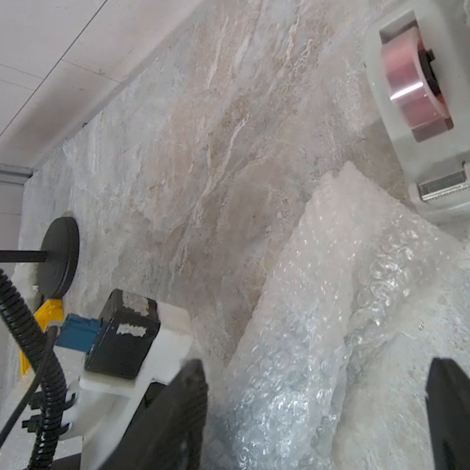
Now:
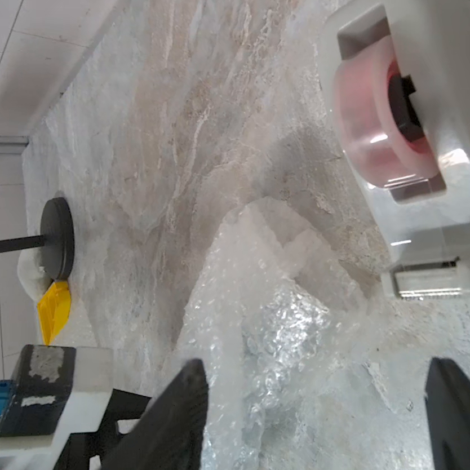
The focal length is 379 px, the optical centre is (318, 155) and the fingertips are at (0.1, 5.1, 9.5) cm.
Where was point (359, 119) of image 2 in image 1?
[398, 77]
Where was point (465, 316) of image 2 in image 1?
[465, 240]
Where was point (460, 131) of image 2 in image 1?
[464, 86]
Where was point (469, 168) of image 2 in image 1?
out of view
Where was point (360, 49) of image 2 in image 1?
[396, 36]
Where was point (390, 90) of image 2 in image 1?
[419, 57]
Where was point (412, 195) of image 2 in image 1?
[430, 137]
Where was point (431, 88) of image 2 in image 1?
[445, 58]
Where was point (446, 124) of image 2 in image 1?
[455, 82]
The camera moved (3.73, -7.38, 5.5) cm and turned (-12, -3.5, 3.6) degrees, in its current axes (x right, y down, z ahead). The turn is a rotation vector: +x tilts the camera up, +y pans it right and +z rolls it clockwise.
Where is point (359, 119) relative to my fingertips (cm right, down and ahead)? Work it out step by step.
In image 1: (398, 77)
Lens distortion: small
Without the rotation = (398, 77) rotated by (12, 3.5, -3.6) degrees = (421, -19)
Parallax in y = -19 - 119 = -138 px
Pixels from centre = -19 - 155 = -174 px
Depth = (focal length · move down - pixels from centre · move ahead) / parallax = (379 · (-7.38) - (-174) · 5.5) / (-138) = (-2797.02 - (-957)) / (-138) = -1840.02 / (-138) = 13.3 cm
Right of the camera = (x - centre x) · depth / focal length = (359 - 318) · 13.3 / 379 = 1.4 cm
Down from the camera = (y - centre y) · depth / focal length = (119 - 155) · 13.3 / 379 = -1.3 cm
Offset = (right, down, depth) - fingertips = (1.4, -1.3, 13.3) - (0.1, 5.1, 9.5) = (1.3, -6.4, 3.8) cm
Between the fingers? no
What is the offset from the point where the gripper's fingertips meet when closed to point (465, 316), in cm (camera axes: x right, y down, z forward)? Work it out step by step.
In image 1: (465, 240)
Lens distortion: small
Without the rotation = (465, 240) rotated by (12, 3.5, -3.6) degrees = (491, 150)
Parallax in y = 150 - 316 = -166 px
Pixels from centre = 150 - 155 = -5 px
Depth = (focal length · move down - pixels from centre · move ahead) / parallax = (379 · (-7.38) - (-5) · 5.5) / (-166) = (-2797.02 - (-27.5)) / (-166) = -2769.52 / (-166) = 16.7 cm
Right of the camera ≈ 6.5 cm
Down from the camera ≈ 6.6 cm
Offset = (right, down, depth) - fingertips = (6.5, 6.6, 16.7) - (0.1, 5.1, 9.5) = (6.4, 1.5, 7.2) cm
Between the fingers? no
